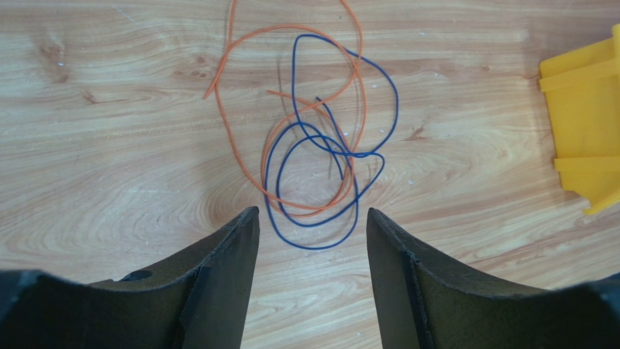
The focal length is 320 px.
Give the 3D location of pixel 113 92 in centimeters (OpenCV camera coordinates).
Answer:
(-13.5, -5.6, 22.2)

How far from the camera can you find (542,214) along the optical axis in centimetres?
34.9

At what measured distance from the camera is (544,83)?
33.7 centimetres

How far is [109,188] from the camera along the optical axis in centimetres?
22.0

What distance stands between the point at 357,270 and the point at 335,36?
0.202 metres

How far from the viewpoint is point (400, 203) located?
0.959ft

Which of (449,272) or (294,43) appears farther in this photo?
(294,43)

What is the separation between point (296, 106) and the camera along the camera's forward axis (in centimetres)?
25.5

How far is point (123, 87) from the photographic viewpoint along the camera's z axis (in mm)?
224

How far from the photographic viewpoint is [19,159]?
0.672 ft

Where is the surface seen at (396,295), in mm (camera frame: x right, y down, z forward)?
(26, 36, 95)

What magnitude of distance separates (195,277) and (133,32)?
22.0 centimetres

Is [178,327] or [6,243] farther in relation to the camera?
[6,243]

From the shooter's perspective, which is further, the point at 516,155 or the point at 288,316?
the point at 516,155

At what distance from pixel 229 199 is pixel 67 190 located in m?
0.105

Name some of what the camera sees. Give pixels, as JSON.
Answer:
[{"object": "dark blue cable", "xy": [313, 249]}, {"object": "orange cable", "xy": [291, 27]}]

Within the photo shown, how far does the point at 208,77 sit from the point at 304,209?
0.126 m

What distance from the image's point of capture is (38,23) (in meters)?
0.209
